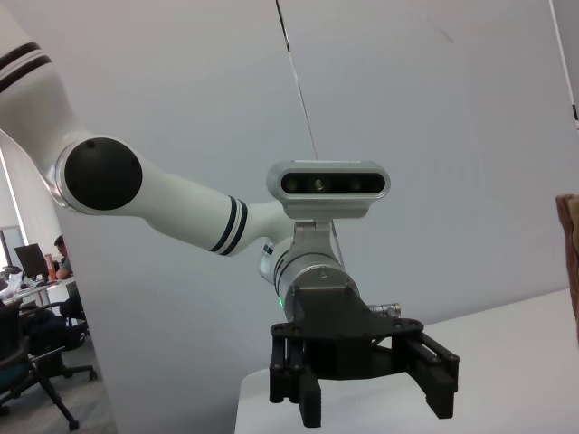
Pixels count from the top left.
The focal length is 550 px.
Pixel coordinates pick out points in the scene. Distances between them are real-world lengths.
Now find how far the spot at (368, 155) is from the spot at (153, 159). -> 33.1 centimeters
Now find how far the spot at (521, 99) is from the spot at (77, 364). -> 393.8 centimeters
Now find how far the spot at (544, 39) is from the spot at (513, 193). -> 24.2 centimeters
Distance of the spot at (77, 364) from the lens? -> 404.5 centimeters
